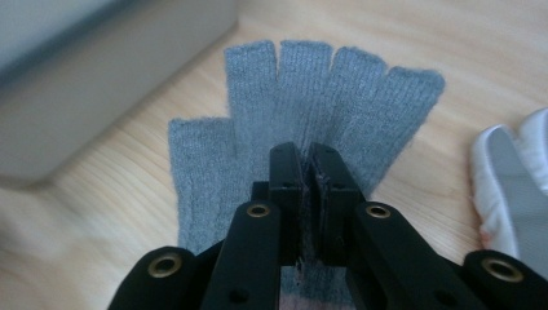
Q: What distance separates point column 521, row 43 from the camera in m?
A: Approximately 0.242 meters.
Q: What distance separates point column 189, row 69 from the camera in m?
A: Approximately 0.257 meters.
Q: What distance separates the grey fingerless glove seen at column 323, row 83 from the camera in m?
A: Approximately 0.123 meters.
